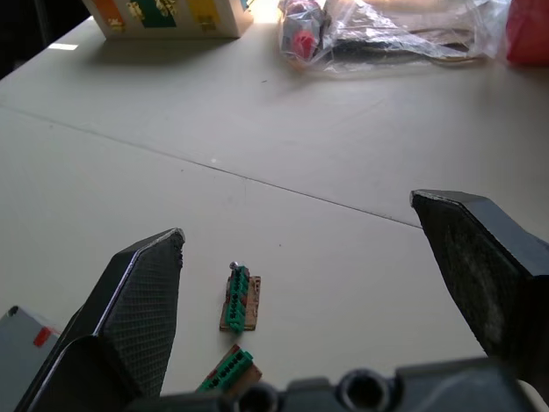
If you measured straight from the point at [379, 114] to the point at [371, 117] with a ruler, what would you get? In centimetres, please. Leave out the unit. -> 0.9
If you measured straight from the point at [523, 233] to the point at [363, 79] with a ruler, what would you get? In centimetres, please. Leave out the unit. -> 33.9
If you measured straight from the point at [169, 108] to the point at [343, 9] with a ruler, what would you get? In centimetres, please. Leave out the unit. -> 24.4
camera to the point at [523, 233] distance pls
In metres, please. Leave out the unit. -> 0.066
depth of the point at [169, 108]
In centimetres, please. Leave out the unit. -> 41.1
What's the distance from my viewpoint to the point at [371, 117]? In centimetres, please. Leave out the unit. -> 33.5
